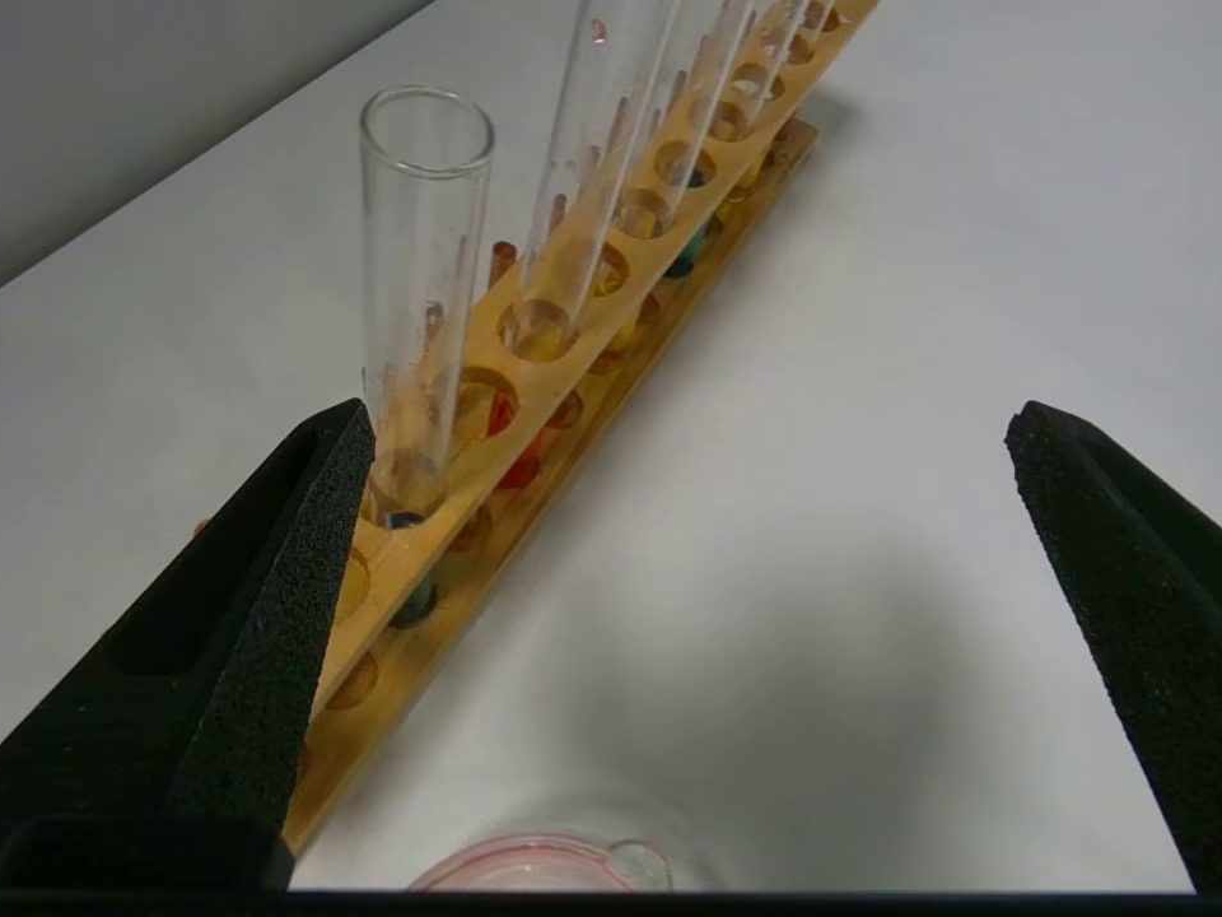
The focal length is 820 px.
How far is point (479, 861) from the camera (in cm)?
23.3
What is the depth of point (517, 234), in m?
0.36
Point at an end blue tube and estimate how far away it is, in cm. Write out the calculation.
Position in the image: (423, 292)
Edge pixels: (364, 306), (471, 306)
Size in pixels = 471 - 364 = 107 px
Real size ≈ 1.8 cm
Depth = focal length · real size / size in pixels = 820 · 1.8 / 107 = 13.8 cm
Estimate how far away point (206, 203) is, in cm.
34.3
